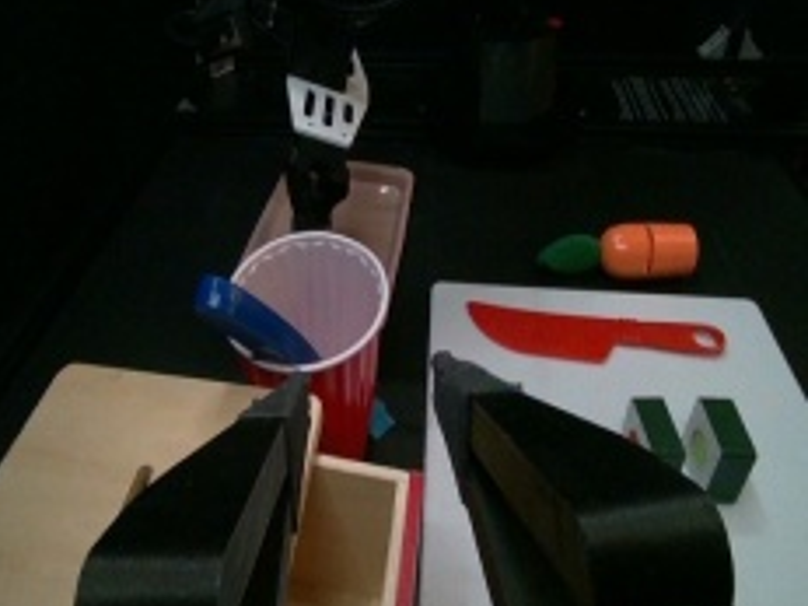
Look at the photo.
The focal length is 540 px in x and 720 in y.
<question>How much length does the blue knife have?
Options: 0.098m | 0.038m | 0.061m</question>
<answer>0.061m</answer>
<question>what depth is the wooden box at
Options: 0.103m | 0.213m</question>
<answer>0.213m</answer>
